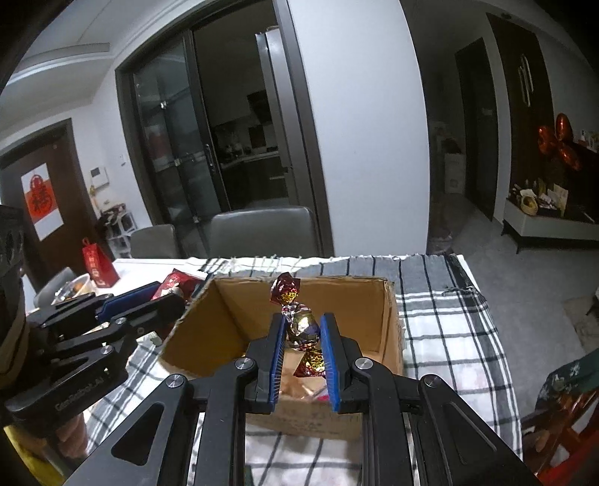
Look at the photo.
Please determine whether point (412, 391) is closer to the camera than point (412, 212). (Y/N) Y
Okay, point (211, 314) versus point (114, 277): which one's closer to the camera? point (211, 314)
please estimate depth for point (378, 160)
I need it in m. 1.109 metres
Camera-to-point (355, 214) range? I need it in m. 1.320 metres
